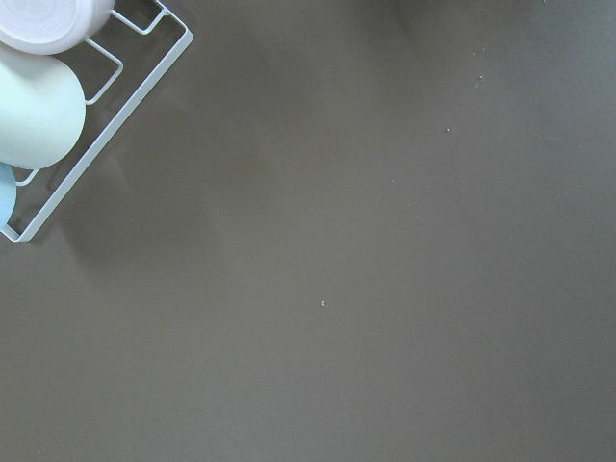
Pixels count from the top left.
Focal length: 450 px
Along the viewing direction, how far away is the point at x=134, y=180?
around 38.1 cm

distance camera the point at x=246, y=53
around 37.3 cm

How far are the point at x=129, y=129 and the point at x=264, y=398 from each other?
around 25.5 cm

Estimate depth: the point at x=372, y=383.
around 37.0 cm

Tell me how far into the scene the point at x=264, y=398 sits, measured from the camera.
around 37.7 cm

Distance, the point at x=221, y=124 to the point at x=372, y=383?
around 24.9 cm

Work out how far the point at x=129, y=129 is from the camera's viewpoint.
around 38.1 cm

